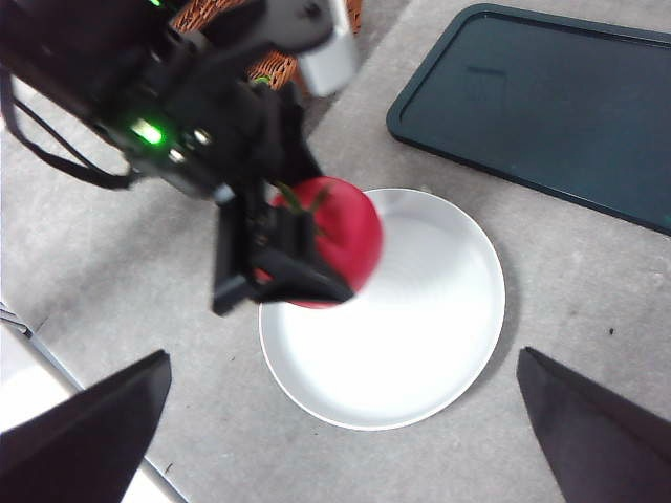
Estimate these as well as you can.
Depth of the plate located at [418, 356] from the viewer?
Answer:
~33 centimetres
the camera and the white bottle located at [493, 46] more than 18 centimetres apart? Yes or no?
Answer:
Can't see any white bottle
